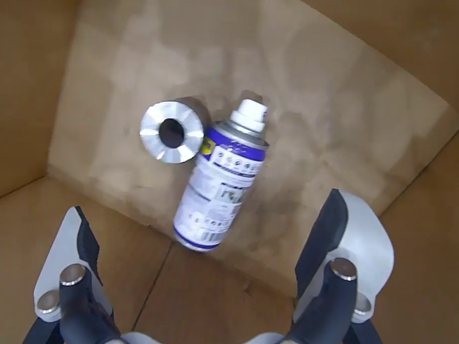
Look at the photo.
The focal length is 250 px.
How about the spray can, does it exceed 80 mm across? Nope
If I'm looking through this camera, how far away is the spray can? Close to 167 mm.
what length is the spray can Roughly 124 mm.
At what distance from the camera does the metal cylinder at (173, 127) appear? It's roughly 174 mm from the lens.
